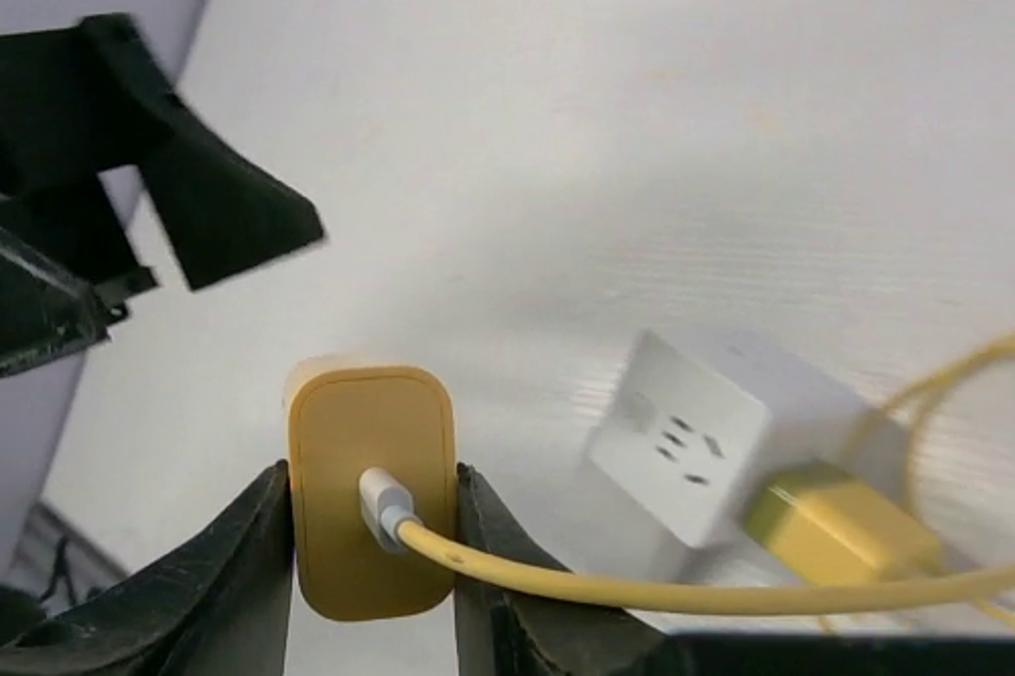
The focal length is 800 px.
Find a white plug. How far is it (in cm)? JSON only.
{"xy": [715, 411], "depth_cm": 26.3}
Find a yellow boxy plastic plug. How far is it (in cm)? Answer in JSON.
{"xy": [358, 417], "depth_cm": 13.2}
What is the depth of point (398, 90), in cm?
57.3
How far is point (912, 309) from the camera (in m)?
0.30
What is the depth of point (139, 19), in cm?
83.7
